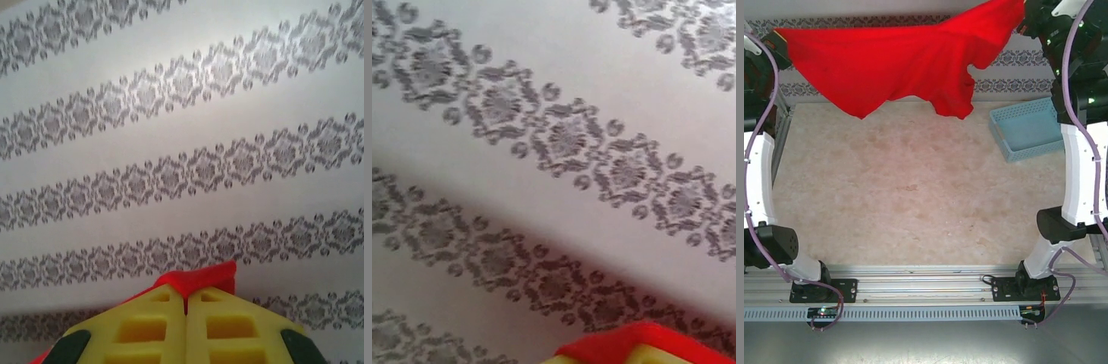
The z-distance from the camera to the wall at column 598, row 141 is 40.1 centimetres.
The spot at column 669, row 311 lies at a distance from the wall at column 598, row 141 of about 19.1 centimetres.
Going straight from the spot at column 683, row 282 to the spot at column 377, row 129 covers 30.5 centimetres.
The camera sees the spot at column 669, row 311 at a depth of 46.3 centimetres.
